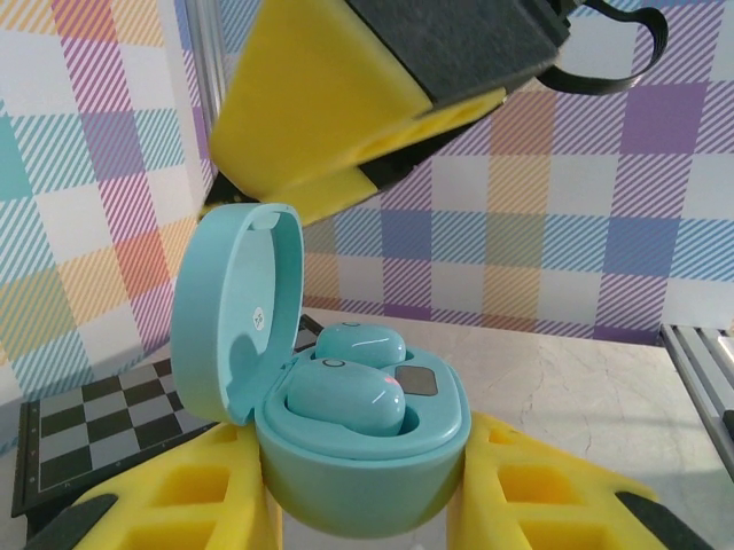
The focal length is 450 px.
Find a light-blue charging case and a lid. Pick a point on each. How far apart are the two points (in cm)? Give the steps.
Light-blue charging case: at (350, 484), depth ≈ 6.5 cm
Lid: at (237, 297), depth ≈ 8.7 cm
Gap across the image ≈ 3.4 cm
Depth gap = 8.7 - 6.5 = 2.2 cm
Straight-line distance = sqrt(gap across the image^2 + depth gap^2) = sqrt(3.4^2 + 2.2^2) = 4.0 cm
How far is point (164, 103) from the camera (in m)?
0.708
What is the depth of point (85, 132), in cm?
58.5
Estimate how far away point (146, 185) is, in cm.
68.8
